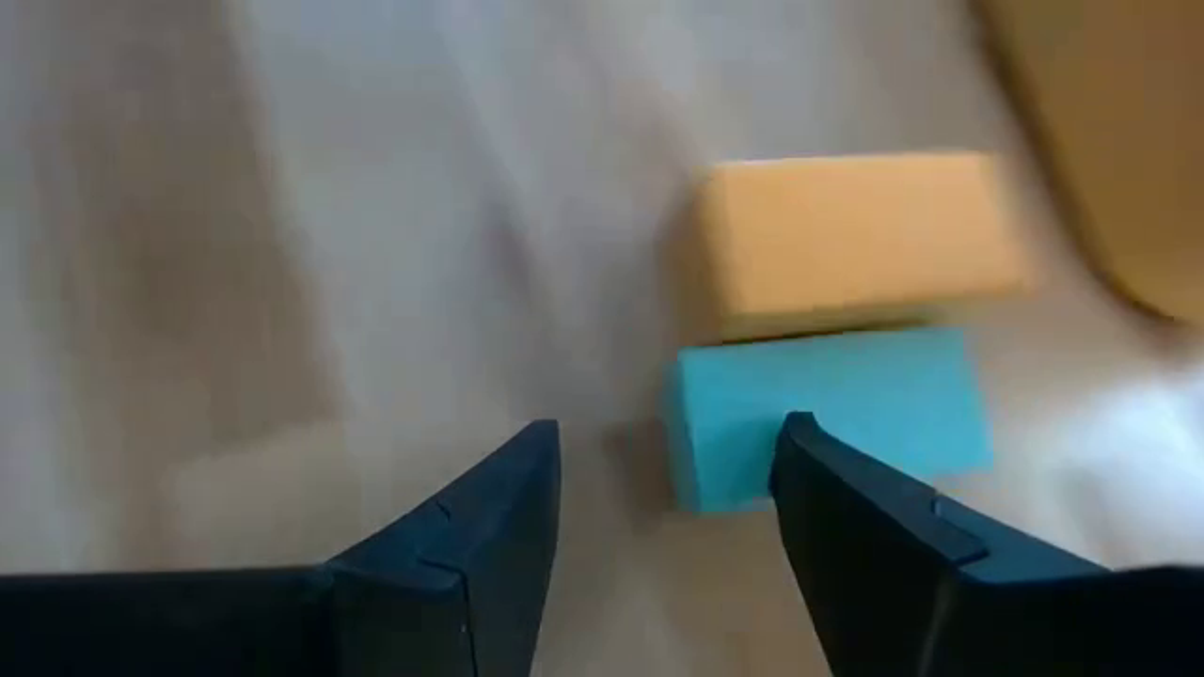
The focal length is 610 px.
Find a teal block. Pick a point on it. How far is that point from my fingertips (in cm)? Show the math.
Where the fingertips would meet: pixel (673, 445), depth ≈ 10.9 cm
Teal block: pixel (885, 384), depth ≈ 11.2 cm
Forward = object depth − fingertip depth = 11.2 − 10.9 = 0.3 cm
Right of the fingertips ≈ 3.9 cm
Down from the fingertips ≈ -1.1 cm
Total distance = √(forward² + right² + down²) = √(0.3² + 3.9² + (-1.1)²) = 4.1 cm
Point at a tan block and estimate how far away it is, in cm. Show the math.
Location: (834, 243)
Edges: (678, 258), (1007, 220)
Apparent size = √((1007 − 678)² + (258 − 220)²) = 331 px
Actual size ≈ 6.0 cm
Distance = focal length × actual size / apparent size = 610 × 6.0 / 331 = 11.1 cm
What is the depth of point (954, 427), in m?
0.112
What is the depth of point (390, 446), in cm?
11.0
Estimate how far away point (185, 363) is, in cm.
10.8
